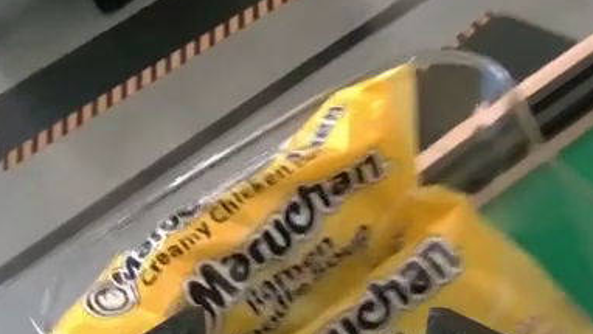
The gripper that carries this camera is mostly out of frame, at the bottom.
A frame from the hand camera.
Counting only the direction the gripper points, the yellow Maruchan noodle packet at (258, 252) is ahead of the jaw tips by 5.4 cm.
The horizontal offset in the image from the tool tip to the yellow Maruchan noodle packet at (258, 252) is 1.4 cm to the left.
